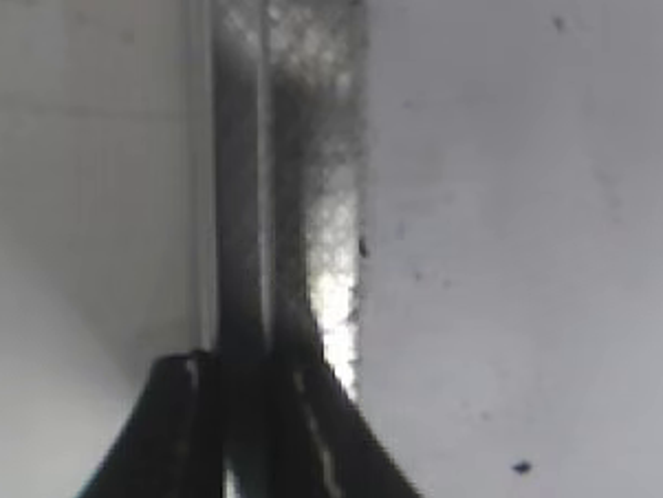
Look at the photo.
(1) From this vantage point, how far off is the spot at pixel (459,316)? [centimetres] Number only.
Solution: 13
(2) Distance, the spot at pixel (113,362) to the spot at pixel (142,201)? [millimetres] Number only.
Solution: 20
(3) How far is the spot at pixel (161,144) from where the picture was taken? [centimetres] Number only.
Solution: 12
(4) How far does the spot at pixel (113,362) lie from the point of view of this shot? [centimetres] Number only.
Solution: 12
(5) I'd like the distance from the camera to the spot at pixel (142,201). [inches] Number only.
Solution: 5
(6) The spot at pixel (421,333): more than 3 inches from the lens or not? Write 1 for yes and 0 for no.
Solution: 1
